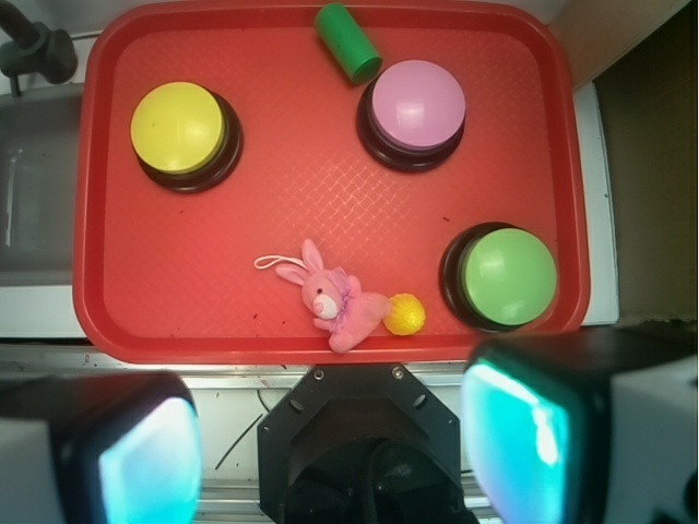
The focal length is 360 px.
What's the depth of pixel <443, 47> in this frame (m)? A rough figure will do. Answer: 0.30 m, roughly.
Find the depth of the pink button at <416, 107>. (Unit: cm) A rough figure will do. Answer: That's 26 cm.
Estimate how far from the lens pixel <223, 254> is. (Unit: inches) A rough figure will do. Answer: That's 11 in.
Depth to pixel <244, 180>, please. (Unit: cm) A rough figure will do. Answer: Maybe 29 cm.
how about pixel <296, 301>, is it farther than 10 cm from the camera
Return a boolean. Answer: True
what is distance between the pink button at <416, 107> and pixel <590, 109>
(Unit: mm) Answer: Somewhere around 178 mm.
